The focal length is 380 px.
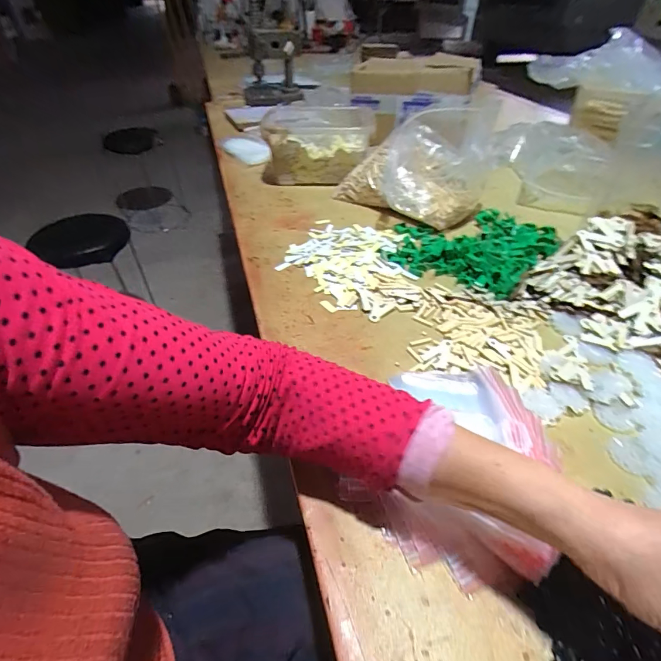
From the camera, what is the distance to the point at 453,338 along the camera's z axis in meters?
0.485

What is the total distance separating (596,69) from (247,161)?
811mm

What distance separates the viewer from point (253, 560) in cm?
38.4

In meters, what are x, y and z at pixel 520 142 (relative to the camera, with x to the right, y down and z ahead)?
(0.440, -0.436, 0.881)

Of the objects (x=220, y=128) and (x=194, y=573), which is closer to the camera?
(x=194, y=573)

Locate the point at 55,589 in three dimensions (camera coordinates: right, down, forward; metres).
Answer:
(-0.146, 0.138, 0.202)

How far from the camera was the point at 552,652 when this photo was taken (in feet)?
0.856

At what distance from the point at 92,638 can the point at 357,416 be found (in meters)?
0.201

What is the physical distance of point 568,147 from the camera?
2.605ft

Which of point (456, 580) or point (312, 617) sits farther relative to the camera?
point (312, 617)

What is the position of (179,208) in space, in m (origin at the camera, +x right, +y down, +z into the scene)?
(-0.840, -0.674, 2.104)

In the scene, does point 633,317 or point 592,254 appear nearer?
point 633,317

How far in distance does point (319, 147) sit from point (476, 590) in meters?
0.808

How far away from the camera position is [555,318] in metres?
0.511

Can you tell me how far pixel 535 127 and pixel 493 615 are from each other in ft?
3.258

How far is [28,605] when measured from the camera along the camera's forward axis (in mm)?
186

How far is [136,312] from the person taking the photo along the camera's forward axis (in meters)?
0.235

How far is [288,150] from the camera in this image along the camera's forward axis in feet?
2.578

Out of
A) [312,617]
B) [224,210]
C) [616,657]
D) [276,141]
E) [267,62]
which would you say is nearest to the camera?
[616,657]

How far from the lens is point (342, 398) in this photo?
288 mm

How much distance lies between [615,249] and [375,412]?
0.474 m

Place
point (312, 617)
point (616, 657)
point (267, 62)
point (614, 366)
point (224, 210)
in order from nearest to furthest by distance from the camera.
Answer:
point (616, 657), point (312, 617), point (614, 366), point (267, 62), point (224, 210)

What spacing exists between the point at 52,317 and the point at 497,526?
0.340 m
